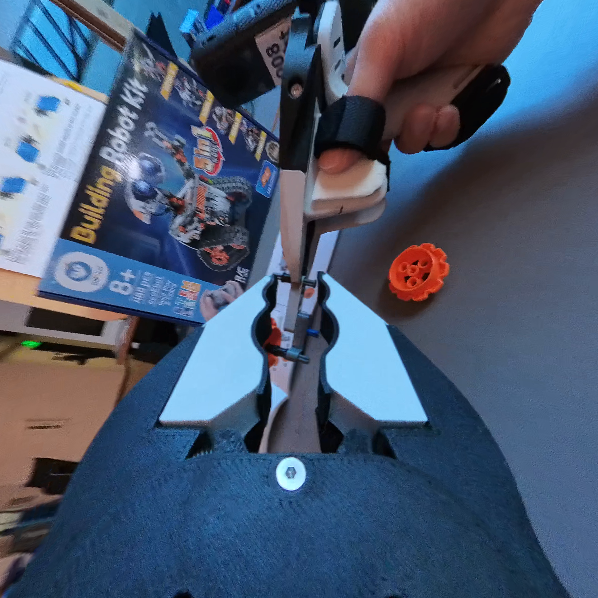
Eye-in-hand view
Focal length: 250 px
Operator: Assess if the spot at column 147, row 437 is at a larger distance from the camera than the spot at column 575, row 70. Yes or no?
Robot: No.
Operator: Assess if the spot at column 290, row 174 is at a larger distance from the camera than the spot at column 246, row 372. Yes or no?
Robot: Yes.
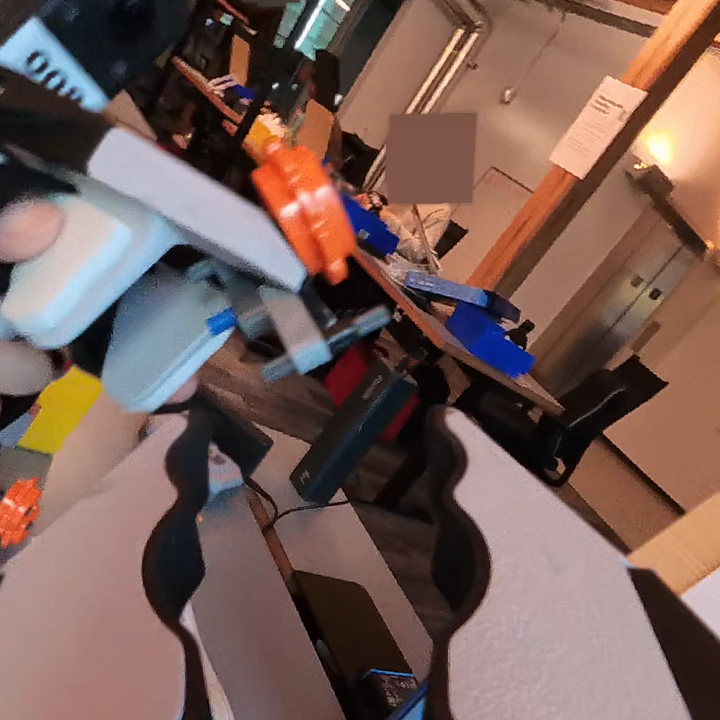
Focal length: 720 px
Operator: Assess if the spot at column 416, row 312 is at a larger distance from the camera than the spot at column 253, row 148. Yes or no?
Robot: No.
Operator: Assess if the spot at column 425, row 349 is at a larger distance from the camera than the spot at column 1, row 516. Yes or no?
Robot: Yes.
